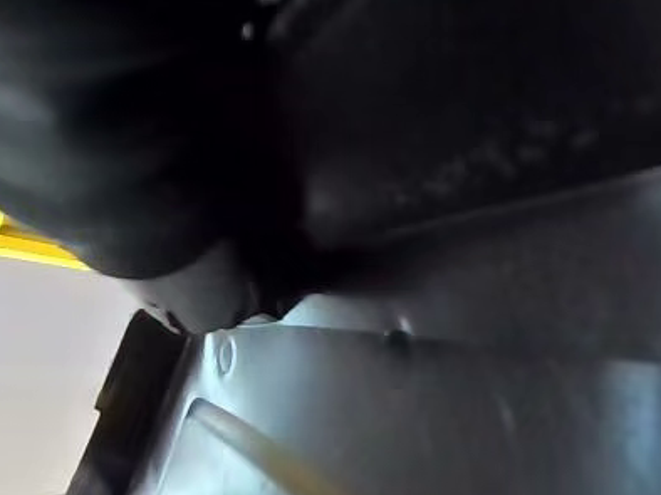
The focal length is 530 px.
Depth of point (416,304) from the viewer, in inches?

2.7 inches

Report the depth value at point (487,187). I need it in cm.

6.2 centimetres

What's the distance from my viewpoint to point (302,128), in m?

0.085 metres

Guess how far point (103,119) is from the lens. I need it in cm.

7.5 centimetres

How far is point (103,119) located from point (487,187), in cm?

5.0 centimetres

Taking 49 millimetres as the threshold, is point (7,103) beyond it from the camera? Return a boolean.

true

